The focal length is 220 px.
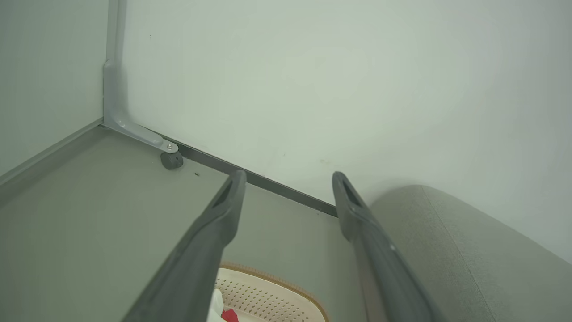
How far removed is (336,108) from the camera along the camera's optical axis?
61.7cm

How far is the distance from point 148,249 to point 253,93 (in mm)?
473

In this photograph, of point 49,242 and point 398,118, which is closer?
point 49,242

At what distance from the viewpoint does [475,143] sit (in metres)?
0.65

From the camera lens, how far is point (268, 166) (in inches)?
29.81

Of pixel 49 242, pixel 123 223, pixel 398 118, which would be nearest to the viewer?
pixel 49 242

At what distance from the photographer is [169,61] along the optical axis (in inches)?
21.98

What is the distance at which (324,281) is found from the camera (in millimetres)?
663

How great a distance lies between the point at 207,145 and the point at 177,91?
0.598 ft

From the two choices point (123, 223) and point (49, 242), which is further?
point (123, 223)

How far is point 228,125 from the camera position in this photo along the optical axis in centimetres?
66.8

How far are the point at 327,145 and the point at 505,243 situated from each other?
1.855ft

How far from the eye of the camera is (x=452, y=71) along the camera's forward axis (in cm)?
53.6

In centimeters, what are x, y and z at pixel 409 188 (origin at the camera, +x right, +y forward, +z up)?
(39.7, 70.4, -5.8)

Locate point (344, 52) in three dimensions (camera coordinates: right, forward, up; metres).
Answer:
(0.140, 0.529, 0.291)

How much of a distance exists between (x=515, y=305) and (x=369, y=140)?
1.638 feet

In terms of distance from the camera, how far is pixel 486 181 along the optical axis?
0.73 metres

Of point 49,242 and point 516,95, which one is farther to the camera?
point 516,95

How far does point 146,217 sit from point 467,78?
900mm

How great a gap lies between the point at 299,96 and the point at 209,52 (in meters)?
0.26

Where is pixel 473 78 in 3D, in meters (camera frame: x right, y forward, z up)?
(0.481, 0.542, 0.239)

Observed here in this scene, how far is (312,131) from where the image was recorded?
0.67 meters

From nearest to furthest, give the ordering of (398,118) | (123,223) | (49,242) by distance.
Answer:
(49,242) < (123,223) < (398,118)
